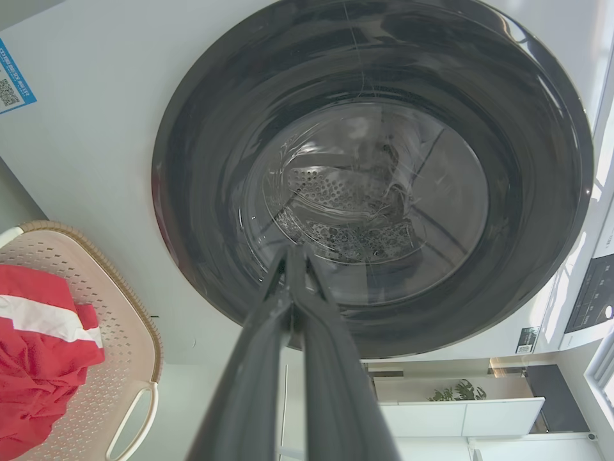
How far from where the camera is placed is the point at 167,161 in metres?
0.329

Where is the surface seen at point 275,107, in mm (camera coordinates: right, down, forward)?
(-31, -122, 312)

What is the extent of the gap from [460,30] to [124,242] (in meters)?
0.449

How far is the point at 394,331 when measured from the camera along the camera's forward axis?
47.3 cm

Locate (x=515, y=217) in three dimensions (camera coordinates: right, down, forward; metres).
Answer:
(0.224, -0.014, 0.340)

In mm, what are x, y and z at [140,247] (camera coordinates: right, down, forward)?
(-233, 23, 421)

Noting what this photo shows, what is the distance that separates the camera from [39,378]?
32.8cm

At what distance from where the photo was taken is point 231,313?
0.449m

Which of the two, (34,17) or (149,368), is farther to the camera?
(149,368)

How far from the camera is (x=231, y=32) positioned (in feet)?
0.903

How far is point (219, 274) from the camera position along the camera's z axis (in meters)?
0.415

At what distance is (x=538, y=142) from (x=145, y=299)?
54.0 centimetres

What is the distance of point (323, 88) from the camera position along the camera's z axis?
299mm

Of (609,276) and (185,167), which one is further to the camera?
(609,276)

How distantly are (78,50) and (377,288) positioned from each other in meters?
0.469

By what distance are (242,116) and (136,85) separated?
0.373 ft

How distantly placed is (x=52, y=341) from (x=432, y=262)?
0.503 m

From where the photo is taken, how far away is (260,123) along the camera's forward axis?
1.056 ft

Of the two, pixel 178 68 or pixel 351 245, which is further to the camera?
pixel 351 245

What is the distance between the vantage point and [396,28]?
0.836 feet

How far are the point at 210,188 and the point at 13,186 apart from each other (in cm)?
30.5
